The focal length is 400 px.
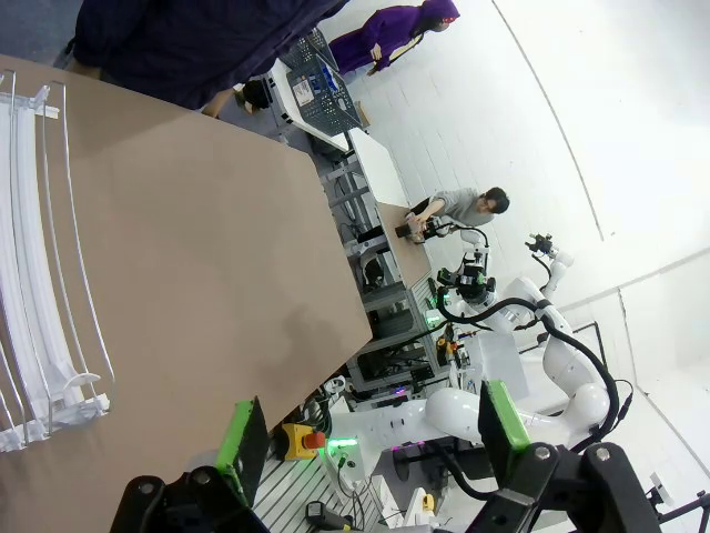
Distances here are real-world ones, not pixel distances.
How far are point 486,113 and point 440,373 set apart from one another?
2.63m

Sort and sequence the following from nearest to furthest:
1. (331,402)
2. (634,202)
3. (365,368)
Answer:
(331,402) < (365,368) < (634,202)

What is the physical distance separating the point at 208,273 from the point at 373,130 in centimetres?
385.0

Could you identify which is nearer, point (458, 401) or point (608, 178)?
point (458, 401)

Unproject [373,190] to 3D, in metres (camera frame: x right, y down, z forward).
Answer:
(0.112, -0.523, 2.514)

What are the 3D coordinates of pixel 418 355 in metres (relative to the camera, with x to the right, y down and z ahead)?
(0.442, 0.577, 2.760)

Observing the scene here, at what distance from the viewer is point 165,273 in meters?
0.52

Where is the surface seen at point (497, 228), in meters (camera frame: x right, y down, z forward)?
(1.410, -0.447, 3.829)

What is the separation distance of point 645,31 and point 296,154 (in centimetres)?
430.5

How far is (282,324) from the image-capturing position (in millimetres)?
764

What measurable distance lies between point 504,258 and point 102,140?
3852mm

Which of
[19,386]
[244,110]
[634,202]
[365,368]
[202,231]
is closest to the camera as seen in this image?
[19,386]

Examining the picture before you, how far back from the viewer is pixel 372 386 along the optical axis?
275.2cm

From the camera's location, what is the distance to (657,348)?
3.34 meters

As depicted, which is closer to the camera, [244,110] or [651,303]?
[244,110]

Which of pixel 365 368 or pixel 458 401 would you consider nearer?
pixel 458 401

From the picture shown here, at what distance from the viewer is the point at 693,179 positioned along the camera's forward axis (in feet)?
9.81

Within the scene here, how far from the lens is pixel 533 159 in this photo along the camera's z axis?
360.1cm

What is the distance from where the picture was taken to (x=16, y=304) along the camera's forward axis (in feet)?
0.96

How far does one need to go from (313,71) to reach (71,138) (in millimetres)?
1035

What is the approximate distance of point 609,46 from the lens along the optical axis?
10.140ft

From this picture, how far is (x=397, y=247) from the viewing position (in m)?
2.61

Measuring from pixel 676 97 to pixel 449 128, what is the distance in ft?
8.37
